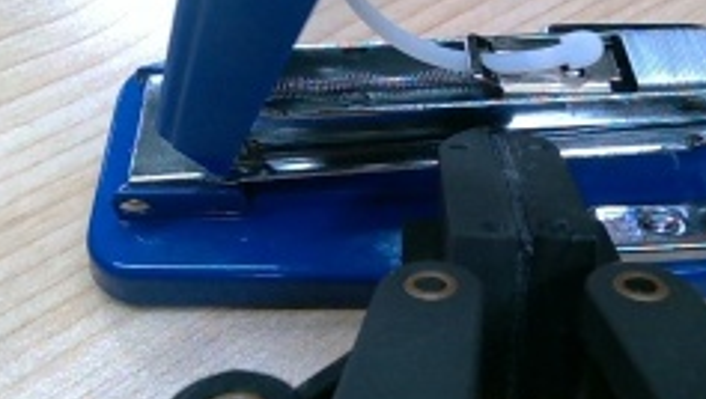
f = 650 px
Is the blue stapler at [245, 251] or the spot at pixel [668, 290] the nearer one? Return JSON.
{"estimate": "spot at pixel [668, 290]"}
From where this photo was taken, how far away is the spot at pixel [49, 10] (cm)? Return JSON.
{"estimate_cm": 15.9}
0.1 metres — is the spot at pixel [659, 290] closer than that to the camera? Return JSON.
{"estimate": true}
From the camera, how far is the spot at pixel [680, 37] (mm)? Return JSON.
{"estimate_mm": 105}
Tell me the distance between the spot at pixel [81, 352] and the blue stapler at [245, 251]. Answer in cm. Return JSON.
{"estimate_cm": 3.2}
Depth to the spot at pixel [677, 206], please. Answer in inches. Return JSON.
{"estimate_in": 4.3}
